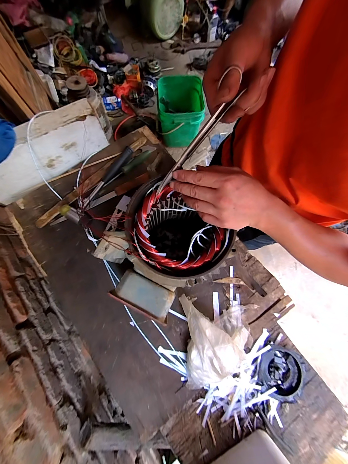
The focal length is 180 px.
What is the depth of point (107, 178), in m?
0.519
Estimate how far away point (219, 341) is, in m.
0.369
